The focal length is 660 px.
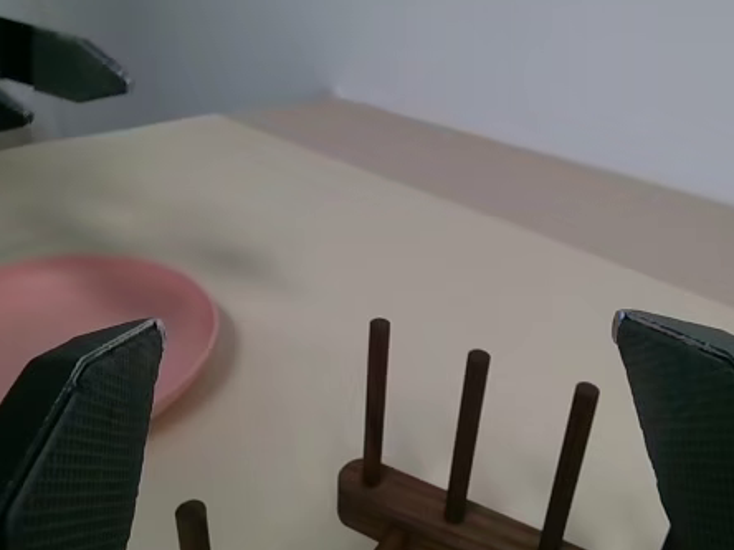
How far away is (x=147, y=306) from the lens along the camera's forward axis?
39.5cm

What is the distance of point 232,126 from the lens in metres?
0.812

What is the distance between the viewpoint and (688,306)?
43.4 cm

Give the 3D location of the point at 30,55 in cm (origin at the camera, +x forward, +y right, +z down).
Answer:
(27.4, -14.5, -9.5)

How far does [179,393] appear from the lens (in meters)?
0.307

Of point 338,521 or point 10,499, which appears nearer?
point 10,499

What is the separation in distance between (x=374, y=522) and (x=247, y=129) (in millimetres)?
629

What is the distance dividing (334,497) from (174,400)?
0.100 m

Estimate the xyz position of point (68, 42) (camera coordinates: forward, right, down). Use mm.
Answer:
(269, -126, -98)

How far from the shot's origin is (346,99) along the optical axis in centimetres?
93.5

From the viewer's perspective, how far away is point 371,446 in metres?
0.257

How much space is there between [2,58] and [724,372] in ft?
0.989

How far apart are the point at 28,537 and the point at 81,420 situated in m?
0.014

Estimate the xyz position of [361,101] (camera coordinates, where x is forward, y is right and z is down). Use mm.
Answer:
(927, -9, -244)

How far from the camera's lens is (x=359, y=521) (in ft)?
0.846

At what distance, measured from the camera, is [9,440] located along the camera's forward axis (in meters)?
0.062

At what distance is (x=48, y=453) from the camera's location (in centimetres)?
6.2

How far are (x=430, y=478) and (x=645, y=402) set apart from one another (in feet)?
0.659
